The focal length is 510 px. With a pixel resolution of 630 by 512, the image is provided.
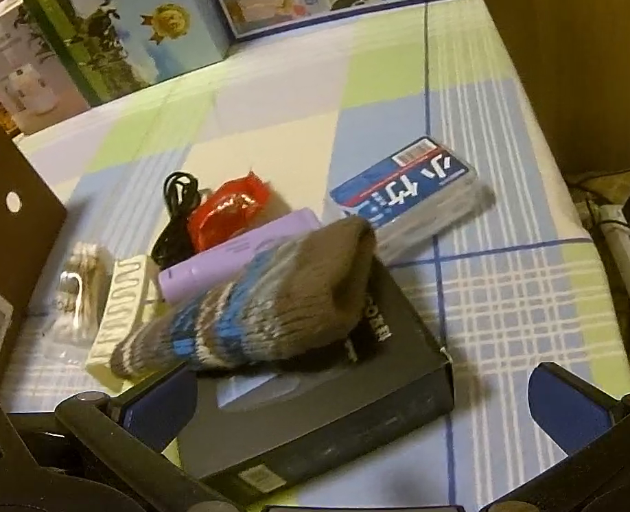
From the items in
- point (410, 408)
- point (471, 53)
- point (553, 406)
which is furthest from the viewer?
point (471, 53)

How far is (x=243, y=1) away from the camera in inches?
21.46

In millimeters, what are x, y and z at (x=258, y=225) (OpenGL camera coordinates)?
(-41, 22, -372)

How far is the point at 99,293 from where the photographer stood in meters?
0.363

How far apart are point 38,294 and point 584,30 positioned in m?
0.755

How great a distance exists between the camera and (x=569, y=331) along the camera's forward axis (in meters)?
0.242

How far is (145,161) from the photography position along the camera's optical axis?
48.5 cm

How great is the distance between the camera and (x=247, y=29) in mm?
573

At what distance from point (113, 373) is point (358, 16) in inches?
18.11

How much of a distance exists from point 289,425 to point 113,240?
27.6cm

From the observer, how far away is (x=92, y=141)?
1.846 ft

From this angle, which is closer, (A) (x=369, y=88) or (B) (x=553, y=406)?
(B) (x=553, y=406)

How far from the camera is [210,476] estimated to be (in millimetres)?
215

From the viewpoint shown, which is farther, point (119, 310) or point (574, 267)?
point (119, 310)

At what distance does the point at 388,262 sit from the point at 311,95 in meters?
0.219

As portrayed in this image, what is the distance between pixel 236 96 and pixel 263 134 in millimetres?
91

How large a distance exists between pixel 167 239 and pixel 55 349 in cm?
13.1

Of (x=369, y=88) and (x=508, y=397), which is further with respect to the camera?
(x=369, y=88)

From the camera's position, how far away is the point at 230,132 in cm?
46.4

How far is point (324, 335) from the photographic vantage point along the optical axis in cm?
21.3

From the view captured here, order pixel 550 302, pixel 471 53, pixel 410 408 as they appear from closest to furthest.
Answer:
1. pixel 410 408
2. pixel 550 302
3. pixel 471 53

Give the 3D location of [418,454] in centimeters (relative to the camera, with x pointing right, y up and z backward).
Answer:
(4.9, -9.7, -23.3)

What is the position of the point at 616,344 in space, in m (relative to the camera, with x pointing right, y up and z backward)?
(0.154, -0.047, -0.228)
